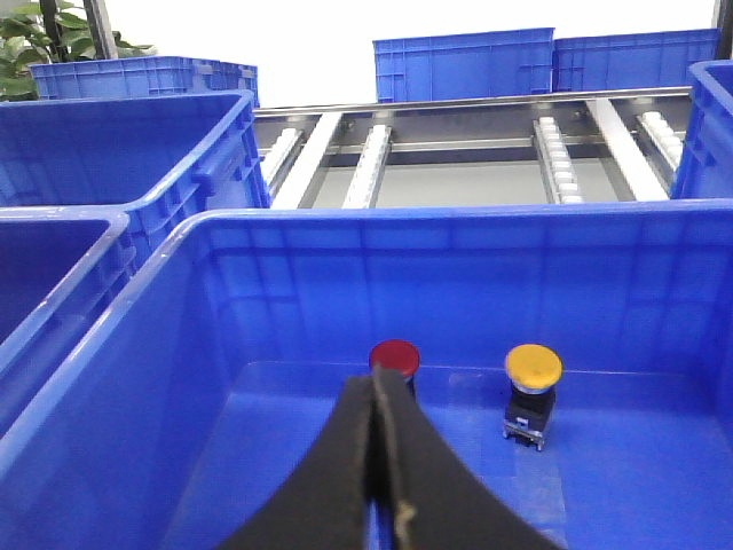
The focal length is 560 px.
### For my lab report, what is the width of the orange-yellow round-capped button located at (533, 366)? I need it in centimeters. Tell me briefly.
Approximately 3.8 cm.

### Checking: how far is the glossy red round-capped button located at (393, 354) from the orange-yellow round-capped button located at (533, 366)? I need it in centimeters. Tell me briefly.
Looks like 10.1 cm.

